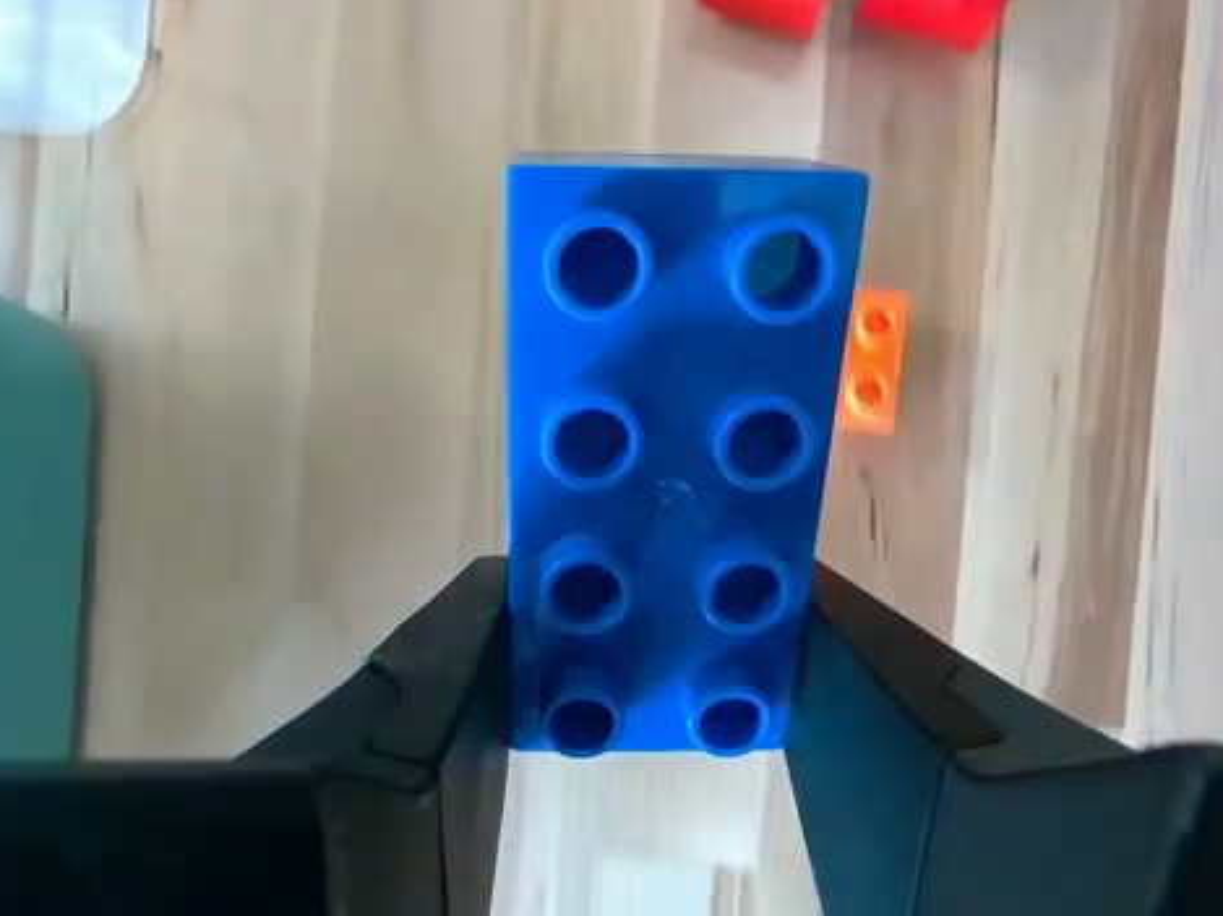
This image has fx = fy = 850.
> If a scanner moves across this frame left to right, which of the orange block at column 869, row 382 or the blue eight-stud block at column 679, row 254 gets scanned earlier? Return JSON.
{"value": "the blue eight-stud block"}
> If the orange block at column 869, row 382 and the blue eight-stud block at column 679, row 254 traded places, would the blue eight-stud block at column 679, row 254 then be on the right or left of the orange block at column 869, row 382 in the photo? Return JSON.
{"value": "right"}
